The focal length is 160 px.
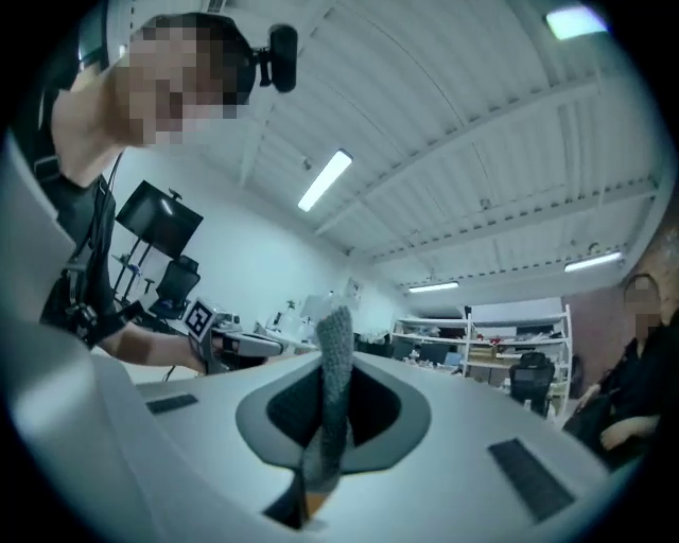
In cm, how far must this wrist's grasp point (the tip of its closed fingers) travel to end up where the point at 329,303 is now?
246.2

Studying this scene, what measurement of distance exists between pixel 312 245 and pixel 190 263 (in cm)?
201.5

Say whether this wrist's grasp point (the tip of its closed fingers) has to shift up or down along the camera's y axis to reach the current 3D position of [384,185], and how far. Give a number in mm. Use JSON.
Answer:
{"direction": "up", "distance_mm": 1042}

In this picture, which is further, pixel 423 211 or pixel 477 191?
pixel 423 211

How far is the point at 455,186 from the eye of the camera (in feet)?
5.022

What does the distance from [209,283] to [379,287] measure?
131.88 inches

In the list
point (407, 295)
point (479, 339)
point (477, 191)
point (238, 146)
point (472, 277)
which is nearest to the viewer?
point (477, 191)

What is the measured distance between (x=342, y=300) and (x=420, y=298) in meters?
2.418

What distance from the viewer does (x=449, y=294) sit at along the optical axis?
3465mm

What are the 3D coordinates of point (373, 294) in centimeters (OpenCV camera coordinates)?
(79.8, 58.0, 358.0)

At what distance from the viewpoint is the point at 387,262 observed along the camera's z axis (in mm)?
3212

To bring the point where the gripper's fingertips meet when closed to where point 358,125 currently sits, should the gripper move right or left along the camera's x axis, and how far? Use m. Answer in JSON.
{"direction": "right", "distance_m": 0.205}

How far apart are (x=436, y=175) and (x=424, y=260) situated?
182.5cm

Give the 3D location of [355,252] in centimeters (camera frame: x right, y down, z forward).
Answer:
(36.5, -35.1, 343.6)

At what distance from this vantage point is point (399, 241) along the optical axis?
2.812 meters

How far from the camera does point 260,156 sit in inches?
74.68

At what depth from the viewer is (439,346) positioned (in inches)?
96.85

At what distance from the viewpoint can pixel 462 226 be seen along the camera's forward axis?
1.993 metres

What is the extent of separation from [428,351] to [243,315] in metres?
3.222

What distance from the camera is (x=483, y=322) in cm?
231.6

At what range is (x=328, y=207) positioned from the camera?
100.76 inches

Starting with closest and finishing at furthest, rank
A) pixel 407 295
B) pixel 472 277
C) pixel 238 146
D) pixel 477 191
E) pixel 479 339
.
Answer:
pixel 477 191 → pixel 238 146 → pixel 479 339 → pixel 472 277 → pixel 407 295

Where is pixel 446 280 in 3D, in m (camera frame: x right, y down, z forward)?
(2.554, 0.275, 3.392)

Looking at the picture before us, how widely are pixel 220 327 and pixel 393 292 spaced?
13.628ft

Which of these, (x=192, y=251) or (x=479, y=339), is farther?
(x=479, y=339)

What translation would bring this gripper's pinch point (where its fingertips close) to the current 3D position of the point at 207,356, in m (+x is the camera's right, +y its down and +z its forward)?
(-0.219, 0.098, 0.100)

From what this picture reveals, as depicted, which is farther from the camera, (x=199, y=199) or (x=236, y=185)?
(x=236, y=185)
